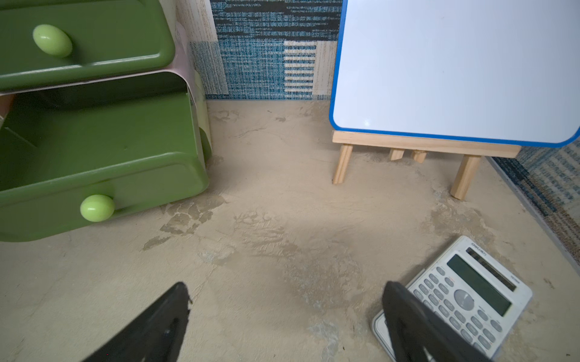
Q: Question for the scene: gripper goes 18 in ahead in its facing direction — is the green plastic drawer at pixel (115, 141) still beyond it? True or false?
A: False.
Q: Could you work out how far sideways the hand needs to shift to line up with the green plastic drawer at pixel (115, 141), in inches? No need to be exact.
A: left 9
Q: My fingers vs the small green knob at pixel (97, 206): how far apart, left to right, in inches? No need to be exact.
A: left 7
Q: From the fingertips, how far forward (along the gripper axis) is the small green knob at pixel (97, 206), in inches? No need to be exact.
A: 4
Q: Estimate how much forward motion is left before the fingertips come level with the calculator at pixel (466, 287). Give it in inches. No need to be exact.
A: 4
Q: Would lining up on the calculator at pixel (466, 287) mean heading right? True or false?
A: True.
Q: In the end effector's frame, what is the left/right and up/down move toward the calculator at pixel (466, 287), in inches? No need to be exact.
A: right 8, down 4
